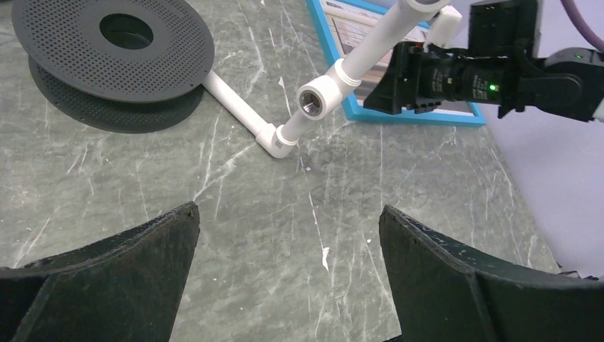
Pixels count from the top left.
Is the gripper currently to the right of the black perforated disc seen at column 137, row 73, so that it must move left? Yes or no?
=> Yes.
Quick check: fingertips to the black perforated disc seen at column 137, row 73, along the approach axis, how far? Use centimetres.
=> Looks like 21 centimetres.
